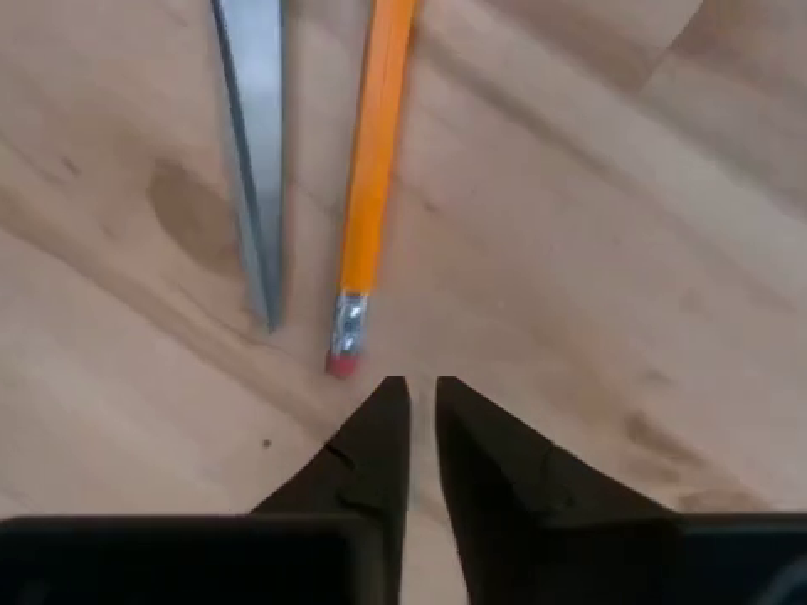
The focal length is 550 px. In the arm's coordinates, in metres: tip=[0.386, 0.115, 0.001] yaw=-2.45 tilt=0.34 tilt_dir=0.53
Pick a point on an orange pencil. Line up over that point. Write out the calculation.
Orange pencil: pixel (357, 234)
Where the gripper would land: (437, 385)
Gap right in the image ~ -0.015 m
Gap up in the image ~ 0.032 m
Image right, in the arm's axes = (cos(yaw), sin(yaw)) = (cos(-2.45), sin(-2.45)) = (-0.770, -0.638)
Image up, in the arm's axes = (-sin(yaw), cos(yaw)) = (0.638, -0.770)
Move = gap right * image right + gap up * image up = -0.015 * (-0.770, -0.638) + 0.032 * (0.638, -0.770) = (0.032, -0.015) m
Goal = tip + move = (0.386, 0.115) + (0.032, -0.015) = (0.418, 0.100) m
Length of the move = sqrt(0.032**2 + (-0.015)**2) = 0.035 m
Already lined up (within 0.02 m)? 0.035 >= 0.02, so no
